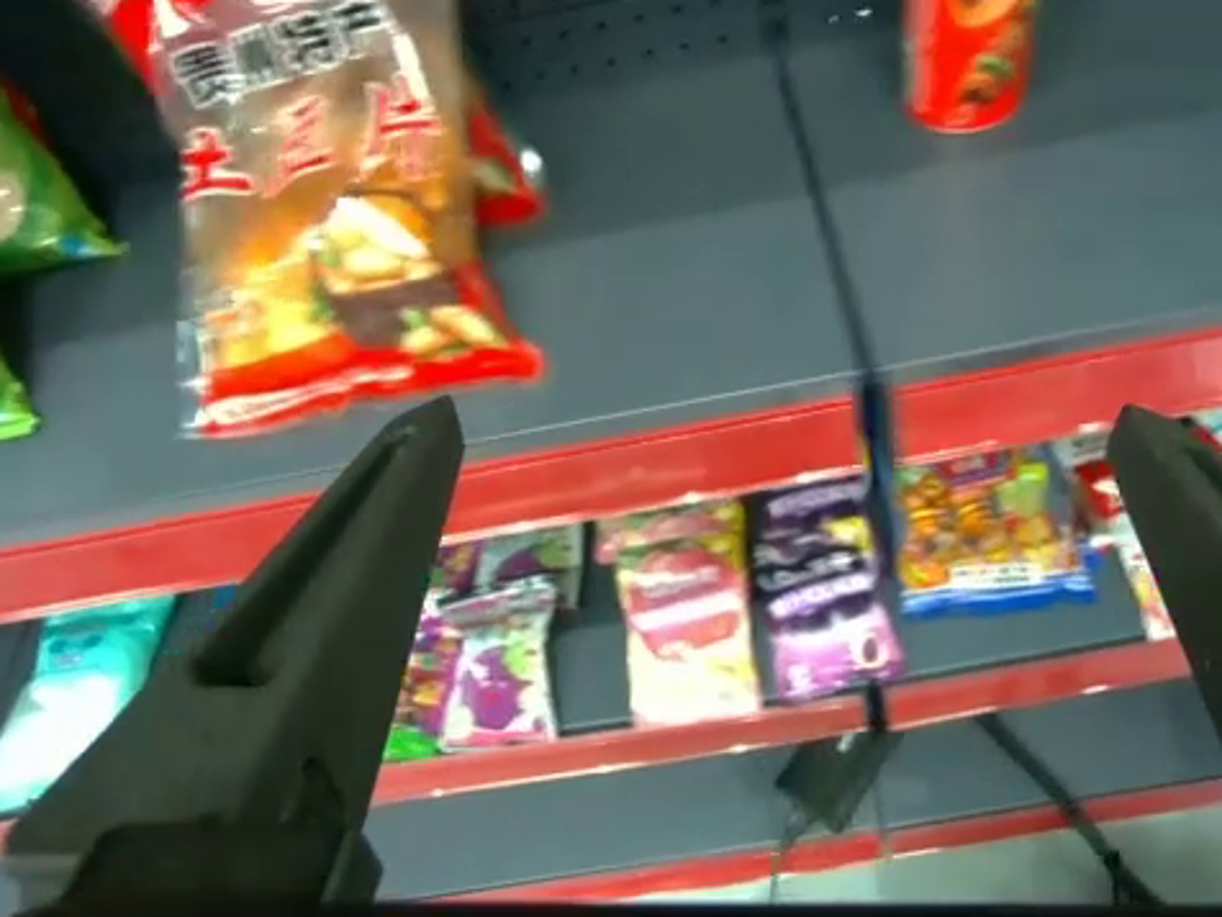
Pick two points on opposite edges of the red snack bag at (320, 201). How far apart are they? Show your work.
True span ≈ 14.3 cm
Endpoints: (185, 215), (471, 187)
Apparent span = √((471 - 185)² + (215 - 187)²) = 287 px
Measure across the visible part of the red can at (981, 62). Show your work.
True span ≈ 6.4 cm
Endpoints: (907, 62), (1028, 62)
Apparent span = 1028 - 907 = 121 px
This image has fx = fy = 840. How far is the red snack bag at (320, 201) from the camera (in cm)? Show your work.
Depth = focal length · true span / apparent span = 840 · 14.3 / 287 = 41.9 cm
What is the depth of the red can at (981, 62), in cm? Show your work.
Depth = focal length · true span / apparent span = 840 · 6.4 / 121 = 44.4 cm
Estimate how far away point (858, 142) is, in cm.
48.6
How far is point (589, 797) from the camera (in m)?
1.051
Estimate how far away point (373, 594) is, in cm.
9.2
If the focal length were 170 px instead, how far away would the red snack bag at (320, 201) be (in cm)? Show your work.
Depth = focal length · true span / apparent span = 170 · 14.3 / 287 = 8.5 cm
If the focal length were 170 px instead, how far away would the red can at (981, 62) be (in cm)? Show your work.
Depth = focal length · true span / apparent span = 170 · 6.4 / 121 = 9.0 cm
